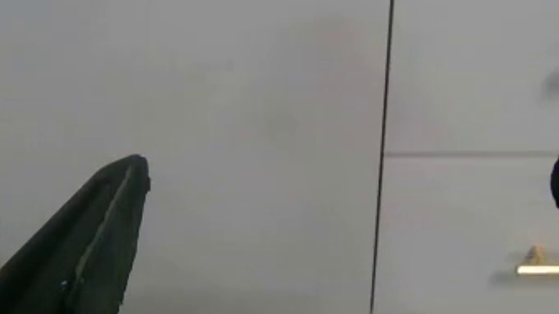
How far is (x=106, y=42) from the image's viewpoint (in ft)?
1.283

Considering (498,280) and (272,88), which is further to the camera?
(498,280)

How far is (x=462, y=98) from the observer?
1.309ft

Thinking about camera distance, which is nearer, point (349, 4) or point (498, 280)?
point (349, 4)

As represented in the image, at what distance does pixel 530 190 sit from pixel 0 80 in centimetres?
43.8

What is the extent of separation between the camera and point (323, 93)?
40.3 cm

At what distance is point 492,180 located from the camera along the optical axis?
44.8cm

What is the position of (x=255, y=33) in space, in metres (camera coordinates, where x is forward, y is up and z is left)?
(0.377, 0.085, 0.015)

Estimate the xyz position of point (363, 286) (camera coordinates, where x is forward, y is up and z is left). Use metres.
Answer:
(0.551, -0.135, -0.088)

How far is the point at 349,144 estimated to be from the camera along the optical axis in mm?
432

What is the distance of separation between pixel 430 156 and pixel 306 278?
19.6cm

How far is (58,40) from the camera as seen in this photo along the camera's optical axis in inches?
15.49

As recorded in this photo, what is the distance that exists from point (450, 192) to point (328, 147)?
0.386ft

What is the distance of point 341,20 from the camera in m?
0.365

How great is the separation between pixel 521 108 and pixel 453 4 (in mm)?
107

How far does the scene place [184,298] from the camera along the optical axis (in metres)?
0.593

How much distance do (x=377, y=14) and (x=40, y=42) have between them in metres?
0.238

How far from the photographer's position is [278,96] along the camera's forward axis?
40.8 cm

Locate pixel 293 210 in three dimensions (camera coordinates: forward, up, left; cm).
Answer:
(48.6, -4.9, -1.4)

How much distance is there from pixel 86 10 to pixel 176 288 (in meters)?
0.317
